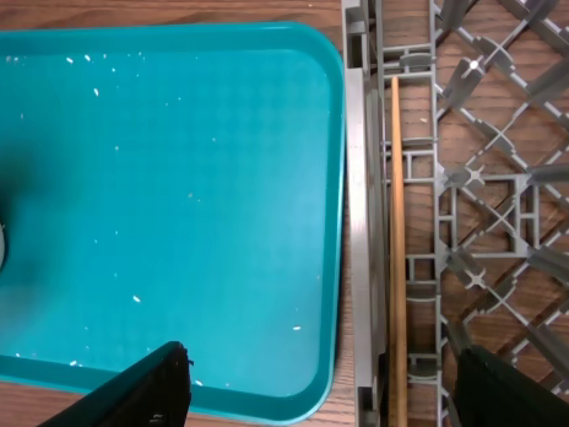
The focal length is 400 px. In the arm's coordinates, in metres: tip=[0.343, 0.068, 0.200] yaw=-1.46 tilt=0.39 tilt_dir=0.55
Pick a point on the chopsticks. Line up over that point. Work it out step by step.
Chopsticks: pixel (399, 246)
Spot straight below the gripper: (358, 273)
Error right in the picture ≈ 0.021 m
Error up in the picture ≈ 0.005 m
Picture right, in the arm's axes = (cos(yaw), sin(yaw)) = (cos(-1.46), sin(-1.46)) = (0.111, -0.994)
Picture up, in the arm's axes = (-sin(yaw), cos(yaw)) = (0.994, 0.111)
Move = error right × picture right + error up × picture up = 0.021 × (0.111, -0.994) + 0.005 × (0.994, 0.111) = (0.007, -0.020) m
New position = tip + move = (0.343, 0.068) + (0.007, -0.020) = (0.350, 0.048) m
Distance to move = √(0.007² + (-0.020)²) = 0.021 m
Already lined up (within 0.02 m)? 0.021 ≥ 0.02, so no
